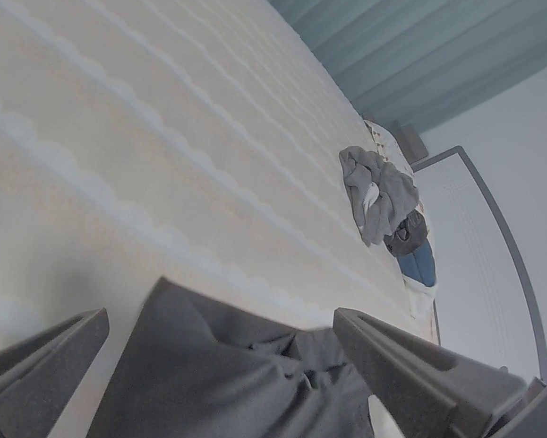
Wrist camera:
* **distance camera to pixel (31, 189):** 0.084 meters.
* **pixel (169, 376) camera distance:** 0.105 meters.
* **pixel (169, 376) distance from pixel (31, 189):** 0.119 meters.
